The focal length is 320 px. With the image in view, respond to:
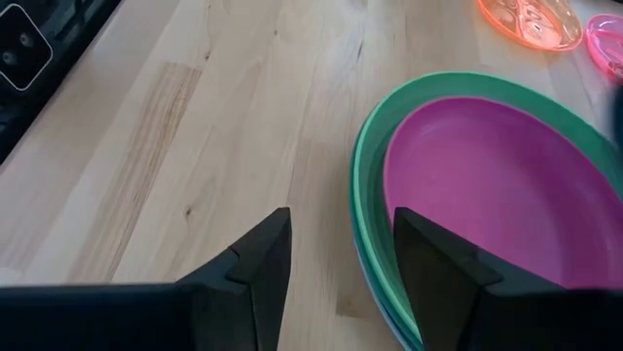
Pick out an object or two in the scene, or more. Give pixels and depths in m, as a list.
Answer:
- small red plate [605, 40]: 0.432 m

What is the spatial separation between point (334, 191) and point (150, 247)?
13.1cm

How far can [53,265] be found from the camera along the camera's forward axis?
183mm

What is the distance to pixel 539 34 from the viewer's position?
15.82 inches

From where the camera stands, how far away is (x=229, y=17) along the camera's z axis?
1.007 ft

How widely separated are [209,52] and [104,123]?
0.107 m

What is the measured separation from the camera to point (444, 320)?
7.5cm

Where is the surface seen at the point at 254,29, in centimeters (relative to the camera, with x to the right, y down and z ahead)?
(-5.3, -14.2, 30.6)

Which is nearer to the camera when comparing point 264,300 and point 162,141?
point 264,300

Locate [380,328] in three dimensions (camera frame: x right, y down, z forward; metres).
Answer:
(0.046, 0.098, 0.204)

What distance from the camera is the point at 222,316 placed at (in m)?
0.047

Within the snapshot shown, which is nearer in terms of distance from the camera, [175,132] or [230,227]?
[230,227]

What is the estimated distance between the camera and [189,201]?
21.6cm

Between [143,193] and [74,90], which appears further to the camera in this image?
[74,90]

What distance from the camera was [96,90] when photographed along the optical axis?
0.240 m

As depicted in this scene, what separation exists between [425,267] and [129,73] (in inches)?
10.48

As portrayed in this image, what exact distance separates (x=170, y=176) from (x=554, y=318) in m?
0.221

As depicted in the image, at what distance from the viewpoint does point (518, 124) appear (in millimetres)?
248
